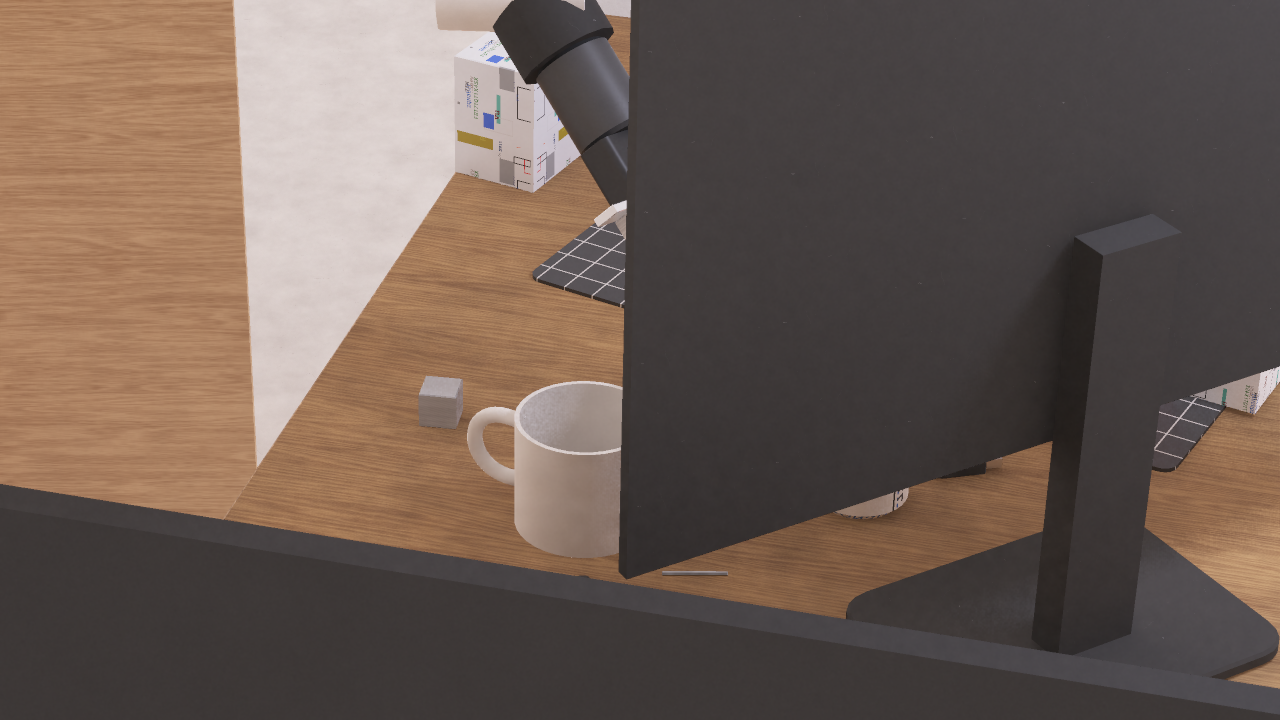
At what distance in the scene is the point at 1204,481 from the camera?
6.455 feet

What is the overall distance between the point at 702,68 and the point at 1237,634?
55.7cm

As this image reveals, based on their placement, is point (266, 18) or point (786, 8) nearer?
point (786, 8)

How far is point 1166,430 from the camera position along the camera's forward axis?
2.015 meters

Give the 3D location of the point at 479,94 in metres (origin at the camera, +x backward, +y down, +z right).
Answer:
(-2.278, -0.199, -0.120)

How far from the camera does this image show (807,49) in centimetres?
149.9

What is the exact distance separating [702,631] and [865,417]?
0.822 ft

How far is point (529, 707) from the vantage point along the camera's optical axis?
147.4cm

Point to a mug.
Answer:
(555, 479)

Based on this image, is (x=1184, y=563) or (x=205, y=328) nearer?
(x=1184, y=563)

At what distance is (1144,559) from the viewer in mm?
1870

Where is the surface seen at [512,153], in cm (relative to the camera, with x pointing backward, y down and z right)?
(-228.8, -15.6, -9.6)

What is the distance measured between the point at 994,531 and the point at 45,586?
656 millimetres

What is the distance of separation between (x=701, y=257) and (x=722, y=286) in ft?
0.080

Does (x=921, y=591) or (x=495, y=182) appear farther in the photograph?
(x=495, y=182)

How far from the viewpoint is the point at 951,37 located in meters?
1.546

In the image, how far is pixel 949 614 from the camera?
1.815 m

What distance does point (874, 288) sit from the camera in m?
1.598
